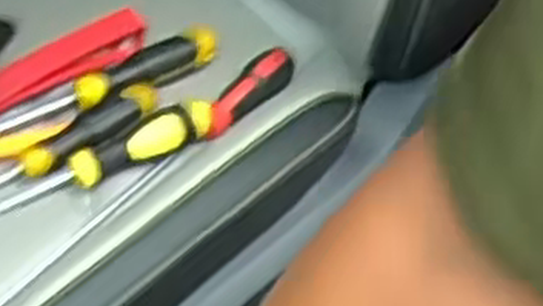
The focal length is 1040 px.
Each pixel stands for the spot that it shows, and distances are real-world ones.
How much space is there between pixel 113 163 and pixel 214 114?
94mm

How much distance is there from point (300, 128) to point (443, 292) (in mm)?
444

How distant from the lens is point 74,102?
2.672 ft

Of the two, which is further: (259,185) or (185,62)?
(185,62)

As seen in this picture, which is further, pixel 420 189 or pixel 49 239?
pixel 49 239

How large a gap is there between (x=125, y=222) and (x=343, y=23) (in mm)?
284

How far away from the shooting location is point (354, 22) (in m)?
0.92

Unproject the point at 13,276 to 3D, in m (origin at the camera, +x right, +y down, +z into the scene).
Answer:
(-0.179, 0.085, 0.729)

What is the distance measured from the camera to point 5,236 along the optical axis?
29.13 inches

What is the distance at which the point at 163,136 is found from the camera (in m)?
0.77

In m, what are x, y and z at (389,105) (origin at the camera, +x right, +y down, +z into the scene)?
(0.096, -0.039, 0.844)

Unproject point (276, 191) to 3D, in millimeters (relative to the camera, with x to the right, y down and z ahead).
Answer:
(4, 29, 780)

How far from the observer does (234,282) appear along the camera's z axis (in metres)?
0.78

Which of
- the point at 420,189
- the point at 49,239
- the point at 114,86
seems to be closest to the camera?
the point at 420,189

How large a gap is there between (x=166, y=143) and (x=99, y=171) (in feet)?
0.17

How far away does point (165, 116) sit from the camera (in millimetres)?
778

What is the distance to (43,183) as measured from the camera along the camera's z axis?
2.487ft

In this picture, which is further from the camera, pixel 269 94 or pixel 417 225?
pixel 269 94

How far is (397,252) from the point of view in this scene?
0.37 m

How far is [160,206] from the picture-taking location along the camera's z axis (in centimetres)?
76.0

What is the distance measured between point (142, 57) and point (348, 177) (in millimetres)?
191

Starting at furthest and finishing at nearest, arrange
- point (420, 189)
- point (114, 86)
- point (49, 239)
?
point (114, 86) > point (49, 239) > point (420, 189)

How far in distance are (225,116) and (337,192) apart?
0.11 metres
